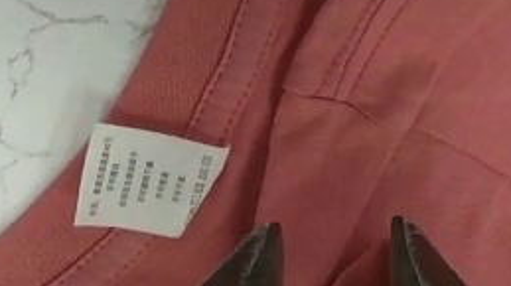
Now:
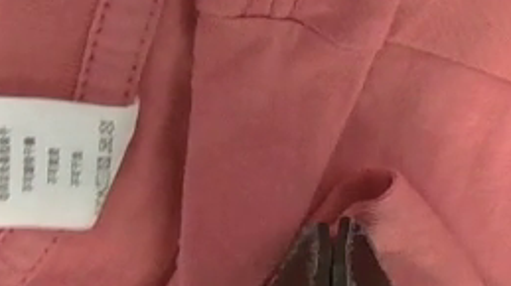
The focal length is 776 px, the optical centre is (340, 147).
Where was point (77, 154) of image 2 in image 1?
[181, 178]
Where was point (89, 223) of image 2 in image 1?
[178, 234]
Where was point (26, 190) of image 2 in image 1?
[140, 200]
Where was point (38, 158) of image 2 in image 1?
[153, 178]
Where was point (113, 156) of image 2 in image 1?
[206, 184]
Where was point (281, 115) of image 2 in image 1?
[328, 169]
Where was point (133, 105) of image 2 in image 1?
[225, 148]
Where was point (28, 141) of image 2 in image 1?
[149, 163]
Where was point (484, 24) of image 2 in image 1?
[479, 123]
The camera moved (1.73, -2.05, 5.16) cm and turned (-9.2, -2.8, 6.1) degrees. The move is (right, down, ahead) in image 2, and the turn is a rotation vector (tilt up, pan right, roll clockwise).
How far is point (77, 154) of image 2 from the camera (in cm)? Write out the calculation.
Same point in image 1: (181, 178)
Lens distortion: small
Without the rotation = (181, 178) rotated by (9.2, 2.8, -6.1) degrees = (217, 68)
Disparity in x = 217 - 77 = 140 px
Pixels from centre = 217 - 340 = -123 px
Depth = (focal length * move right - pixels from centre * move ahead) / disparity = (776 * 1.73 - (-123) * 5.16) / 140 = (1342.48 - (-634.68)) / 140 = 1977.16 / 140 = 14.1 cm
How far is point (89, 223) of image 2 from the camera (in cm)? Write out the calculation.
Same point in image 1: (178, 234)
Lens distortion: small
Without the rotation = (178, 234) rotated by (9.2, 2.8, -6.1) degrees = (222, 123)
Disparity in x = 222 - 89 = 133 px
Pixels from centre = 222 - 340 = -118 px
Depth = (focal length * move right - pixels from centre * move ahead) / disparity = (776 * 1.73 - (-118) * 5.16) / 133 = (1342.48 - (-608.88)) / 133 = 1951.36 / 133 = 14.7 cm
